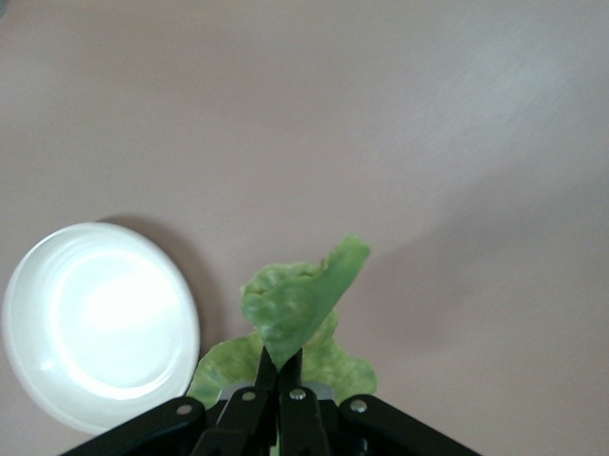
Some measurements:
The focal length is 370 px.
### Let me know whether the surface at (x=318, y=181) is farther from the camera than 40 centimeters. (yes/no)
no

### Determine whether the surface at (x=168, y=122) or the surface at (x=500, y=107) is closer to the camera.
the surface at (x=500, y=107)

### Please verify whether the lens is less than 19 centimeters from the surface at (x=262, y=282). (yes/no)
yes

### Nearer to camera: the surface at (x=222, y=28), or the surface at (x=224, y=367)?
the surface at (x=224, y=367)

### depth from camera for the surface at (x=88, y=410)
34.0 centimeters

